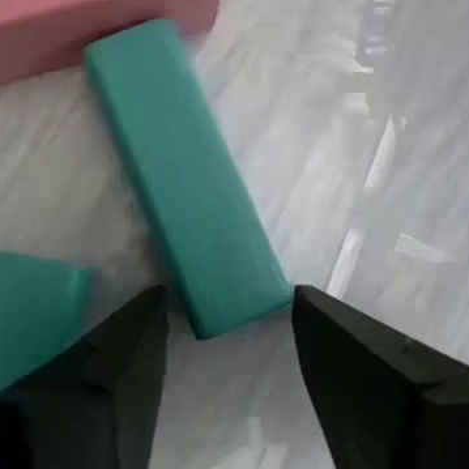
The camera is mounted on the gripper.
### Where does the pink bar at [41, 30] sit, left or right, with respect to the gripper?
left

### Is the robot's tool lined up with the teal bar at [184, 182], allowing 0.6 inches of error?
no

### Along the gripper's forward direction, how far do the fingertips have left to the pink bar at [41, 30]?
0.012 metres

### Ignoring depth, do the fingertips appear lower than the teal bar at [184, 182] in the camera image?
yes

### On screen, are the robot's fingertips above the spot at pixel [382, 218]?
no

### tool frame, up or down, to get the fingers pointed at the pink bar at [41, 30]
up

